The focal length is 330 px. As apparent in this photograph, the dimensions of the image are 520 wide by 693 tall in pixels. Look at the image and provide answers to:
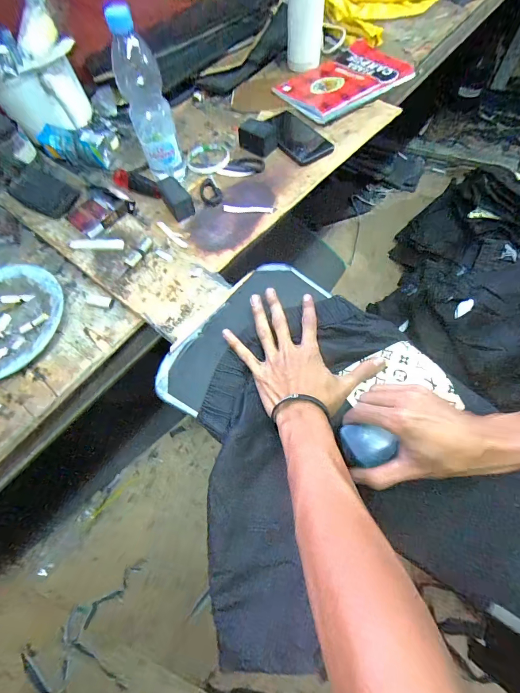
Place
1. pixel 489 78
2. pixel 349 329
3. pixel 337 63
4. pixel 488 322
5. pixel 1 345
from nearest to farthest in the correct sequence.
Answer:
pixel 349 329 < pixel 1 345 < pixel 337 63 < pixel 488 322 < pixel 489 78

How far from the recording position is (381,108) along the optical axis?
2.190 ft

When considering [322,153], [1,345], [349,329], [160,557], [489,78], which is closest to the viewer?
[349,329]

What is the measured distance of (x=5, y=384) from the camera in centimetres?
47.3

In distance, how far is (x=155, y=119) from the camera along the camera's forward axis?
0.542m

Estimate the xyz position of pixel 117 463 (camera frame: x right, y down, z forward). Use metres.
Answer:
(-0.499, 0.409, 1.158)

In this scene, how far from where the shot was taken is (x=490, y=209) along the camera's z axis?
1.210m

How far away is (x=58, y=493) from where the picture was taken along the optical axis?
108.4 cm

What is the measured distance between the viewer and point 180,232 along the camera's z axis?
1.865 feet

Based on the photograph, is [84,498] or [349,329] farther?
[84,498]

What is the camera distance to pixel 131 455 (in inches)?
46.27

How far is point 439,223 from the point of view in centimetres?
129.1

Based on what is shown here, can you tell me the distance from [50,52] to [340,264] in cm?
113.6

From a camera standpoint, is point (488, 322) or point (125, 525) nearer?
point (488, 322)

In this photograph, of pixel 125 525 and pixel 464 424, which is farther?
pixel 125 525

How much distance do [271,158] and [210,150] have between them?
0.417 feet

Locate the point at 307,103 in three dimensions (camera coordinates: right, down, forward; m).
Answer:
(0.097, -0.489, 0.665)

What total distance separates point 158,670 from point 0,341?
1.035 metres

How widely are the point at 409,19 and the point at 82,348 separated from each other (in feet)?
3.434

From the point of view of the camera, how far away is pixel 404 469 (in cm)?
32.0

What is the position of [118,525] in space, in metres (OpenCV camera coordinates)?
(-0.469, 0.595, 1.098)

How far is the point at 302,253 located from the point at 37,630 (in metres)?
1.570

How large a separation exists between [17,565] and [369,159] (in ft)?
6.793
